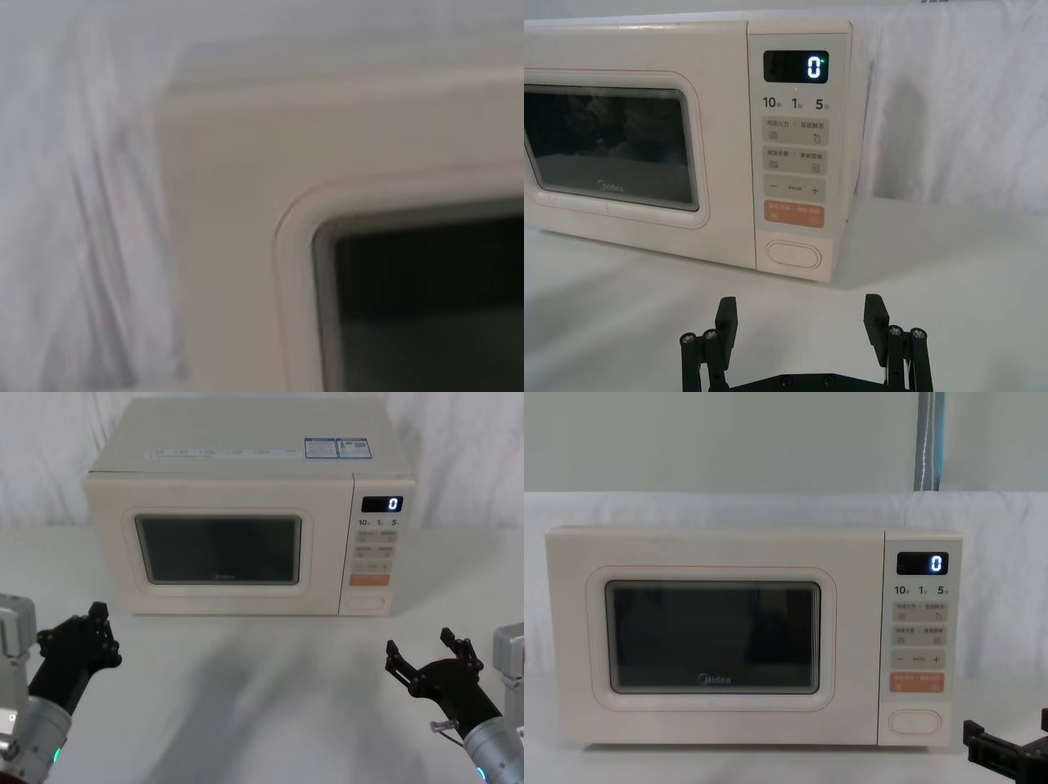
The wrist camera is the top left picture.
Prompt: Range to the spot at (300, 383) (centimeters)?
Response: 32.5cm

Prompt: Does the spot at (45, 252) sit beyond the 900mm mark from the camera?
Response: no

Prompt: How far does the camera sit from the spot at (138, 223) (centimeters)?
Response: 66.6cm

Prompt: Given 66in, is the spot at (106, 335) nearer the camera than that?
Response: yes

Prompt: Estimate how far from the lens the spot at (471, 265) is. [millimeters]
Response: 322mm

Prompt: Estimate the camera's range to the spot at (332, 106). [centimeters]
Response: 29.6cm

